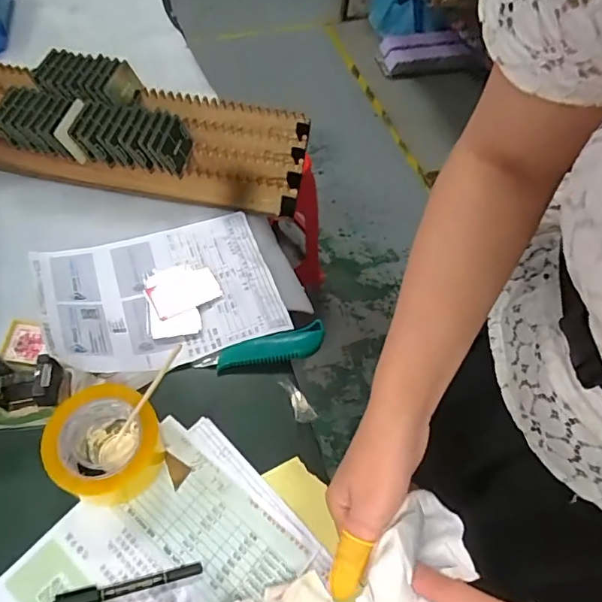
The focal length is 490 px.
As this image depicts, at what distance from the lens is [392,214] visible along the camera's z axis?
68.05 inches

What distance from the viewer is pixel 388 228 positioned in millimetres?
1691

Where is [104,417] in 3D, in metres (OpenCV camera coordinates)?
(-0.211, 0.124, 0.509)

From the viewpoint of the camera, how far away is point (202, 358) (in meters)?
0.571

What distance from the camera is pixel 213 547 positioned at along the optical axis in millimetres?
464

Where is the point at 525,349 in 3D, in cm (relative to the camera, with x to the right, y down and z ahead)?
(18.3, 4.0, 42.1)

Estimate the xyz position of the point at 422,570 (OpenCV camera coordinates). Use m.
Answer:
(0.075, 0.168, 0.311)

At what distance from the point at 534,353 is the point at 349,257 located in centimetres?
122.6

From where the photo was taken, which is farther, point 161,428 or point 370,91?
point 370,91

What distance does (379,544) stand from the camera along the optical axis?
319 mm

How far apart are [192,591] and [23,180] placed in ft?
1.956

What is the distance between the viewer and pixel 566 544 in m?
0.526

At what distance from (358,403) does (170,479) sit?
2.898ft

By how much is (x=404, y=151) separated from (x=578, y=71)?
1.716 m

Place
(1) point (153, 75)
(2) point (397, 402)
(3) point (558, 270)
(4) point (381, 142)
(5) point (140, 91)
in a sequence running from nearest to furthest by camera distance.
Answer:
(2) point (397, 402) → (3) point (558, 270) → (5) point (140, 91) → (1) point (153, 75) → (4) point (381, 142)

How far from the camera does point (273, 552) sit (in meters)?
0.466

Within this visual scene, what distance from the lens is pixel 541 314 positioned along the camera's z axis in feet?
1.318

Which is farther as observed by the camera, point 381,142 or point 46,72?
point 381,142

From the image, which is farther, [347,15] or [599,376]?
[347,15]

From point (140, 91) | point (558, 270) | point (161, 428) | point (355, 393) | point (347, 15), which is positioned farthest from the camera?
point (347, 15)

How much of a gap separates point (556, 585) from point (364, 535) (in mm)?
354

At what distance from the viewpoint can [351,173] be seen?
181.6 cm

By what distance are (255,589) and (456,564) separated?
0.214m
